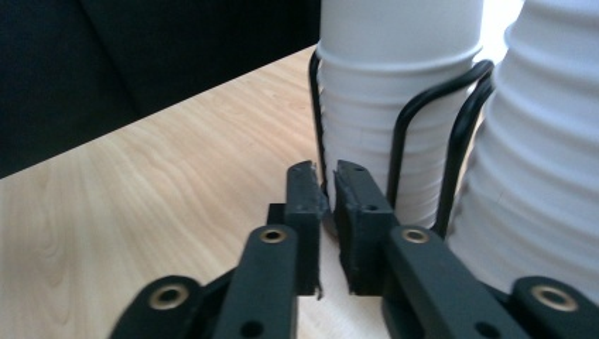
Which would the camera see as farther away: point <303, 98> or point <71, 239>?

point <303, 98>

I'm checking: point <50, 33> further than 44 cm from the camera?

yes

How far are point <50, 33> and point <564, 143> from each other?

117.3 cm

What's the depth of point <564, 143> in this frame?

8.5 cm

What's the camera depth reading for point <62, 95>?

94.7 cm

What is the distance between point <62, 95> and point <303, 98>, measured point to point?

92.2 cm

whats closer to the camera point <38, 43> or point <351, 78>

point <351, 78>

